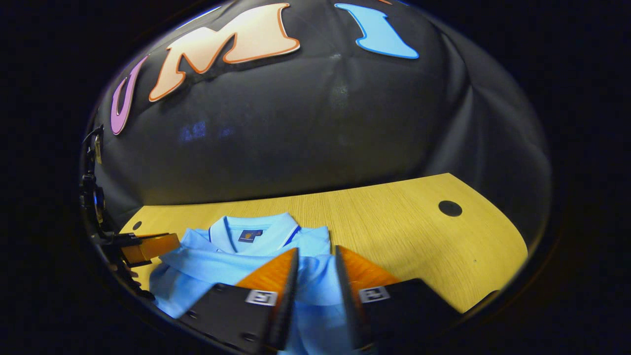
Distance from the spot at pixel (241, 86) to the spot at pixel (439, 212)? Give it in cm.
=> 44.0
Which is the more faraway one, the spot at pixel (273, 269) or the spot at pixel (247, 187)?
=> spot at pixel (247, 187)
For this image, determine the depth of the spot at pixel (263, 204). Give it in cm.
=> 31.8
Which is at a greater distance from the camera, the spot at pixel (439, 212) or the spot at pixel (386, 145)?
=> spot at pixel (386, 145)
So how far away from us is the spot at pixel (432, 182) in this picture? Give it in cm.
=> 31.6
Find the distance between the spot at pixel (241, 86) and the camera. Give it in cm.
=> 20.4
